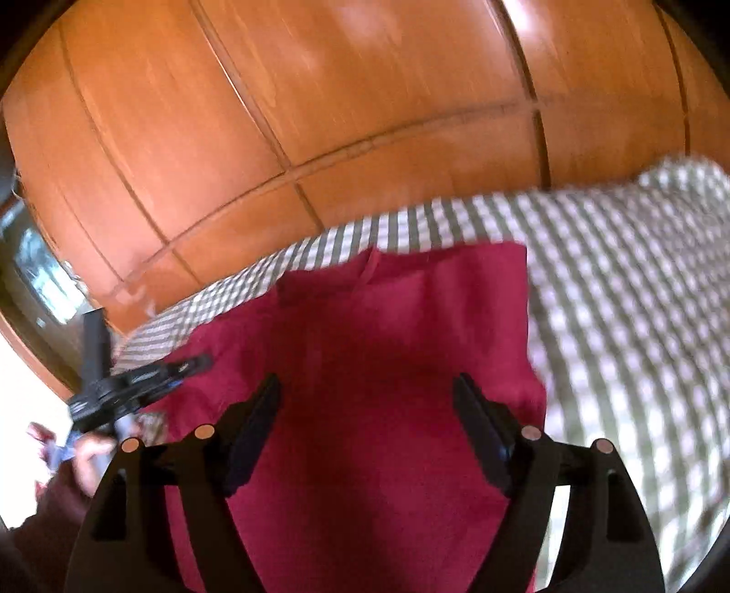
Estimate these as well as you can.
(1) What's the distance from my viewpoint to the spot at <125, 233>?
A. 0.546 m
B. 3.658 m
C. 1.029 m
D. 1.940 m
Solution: A.
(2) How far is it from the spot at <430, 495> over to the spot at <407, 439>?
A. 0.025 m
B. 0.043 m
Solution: B.
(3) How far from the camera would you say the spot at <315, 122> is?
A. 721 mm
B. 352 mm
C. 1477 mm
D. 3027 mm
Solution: B.
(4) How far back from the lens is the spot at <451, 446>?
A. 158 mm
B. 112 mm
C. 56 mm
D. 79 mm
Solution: A.
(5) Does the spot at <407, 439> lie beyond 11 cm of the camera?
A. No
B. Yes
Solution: B.
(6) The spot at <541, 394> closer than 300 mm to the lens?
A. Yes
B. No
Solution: A.
